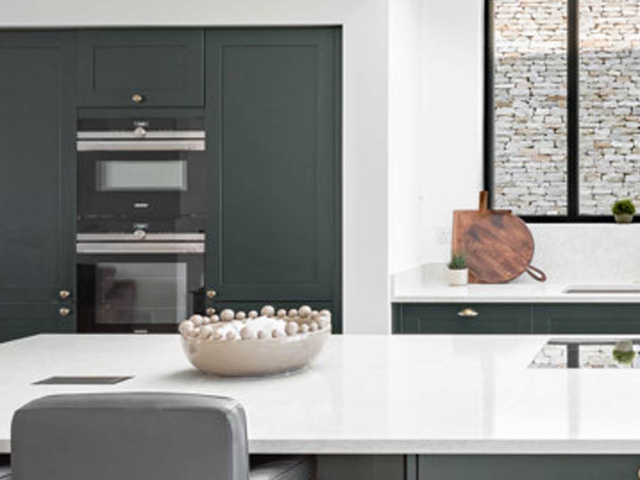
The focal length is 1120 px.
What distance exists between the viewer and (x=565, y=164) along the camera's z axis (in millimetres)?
5775

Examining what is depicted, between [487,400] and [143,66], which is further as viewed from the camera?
[143,66]

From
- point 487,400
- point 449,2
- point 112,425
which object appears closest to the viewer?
point 112,425

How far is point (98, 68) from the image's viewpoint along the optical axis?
500 centimetres

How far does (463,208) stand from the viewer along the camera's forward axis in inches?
228

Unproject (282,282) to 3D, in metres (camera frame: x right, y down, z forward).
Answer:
(-0.15, 0.18, 4.92)

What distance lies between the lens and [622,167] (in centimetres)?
573

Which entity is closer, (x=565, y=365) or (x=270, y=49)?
(x=565, y=365)

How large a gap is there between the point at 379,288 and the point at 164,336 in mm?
1174

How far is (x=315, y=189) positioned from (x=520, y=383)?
2136 millimetres

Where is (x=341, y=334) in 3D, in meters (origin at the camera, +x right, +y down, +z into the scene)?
(0.09, 0.37, 4.42)

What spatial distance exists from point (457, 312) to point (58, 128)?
193 centimetres

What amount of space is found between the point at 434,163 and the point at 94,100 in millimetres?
1772

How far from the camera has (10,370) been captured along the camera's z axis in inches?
128

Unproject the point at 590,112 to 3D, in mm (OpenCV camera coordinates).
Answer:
(1415, -668, 5753)

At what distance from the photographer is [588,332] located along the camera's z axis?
4.98m

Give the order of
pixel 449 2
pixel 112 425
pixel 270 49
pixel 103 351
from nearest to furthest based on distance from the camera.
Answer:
1. pixel 112 425
2. pixel 103 351
3. pixel 270 49
4. pixel 449 2

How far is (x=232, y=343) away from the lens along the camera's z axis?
2931mm

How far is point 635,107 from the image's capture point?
571 cm

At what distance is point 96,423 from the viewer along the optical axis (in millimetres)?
2141

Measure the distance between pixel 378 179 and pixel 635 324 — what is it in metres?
1.31

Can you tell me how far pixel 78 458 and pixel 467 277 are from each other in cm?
352

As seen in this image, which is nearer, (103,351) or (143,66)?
(103,351)
